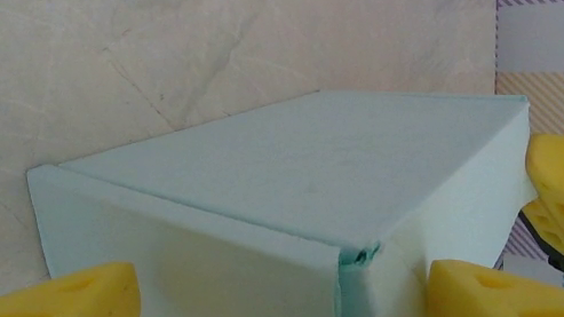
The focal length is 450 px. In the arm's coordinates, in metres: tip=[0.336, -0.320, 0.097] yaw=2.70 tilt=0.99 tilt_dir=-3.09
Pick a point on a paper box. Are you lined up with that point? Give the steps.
Paper box: pixel (282, 228)
Where the gripper would land if lowered straight down: (281, 284)
Offset right in the image ≈ -0.007 m
Offset up in the image ≈ 0.014 m
Image right, in the arm's axes = (cos(yaw), sin(yaw)) = (cos(2.70), sin(2.70)) = (-0.904, 0.427)
Image up, in the arm's axes = (-sin(yaw), cos(yaw)) = (-0.427, -0.904)
Move = offset right · image right + offset up · image up = -0.007 · (-0.904, 0.427) + 0.014 · (-0.427, -0.904) = (0.000, -0.016) m
Goal = tip + move = (0.336, -0.320) + (0.000, -0.016) = (0.336, -0.336) m
Distance to move = √(0.000² + (-0.016)²) = 0.016 m
Lined up (within 0.02 m)? 0.016 < 0.02, so yes
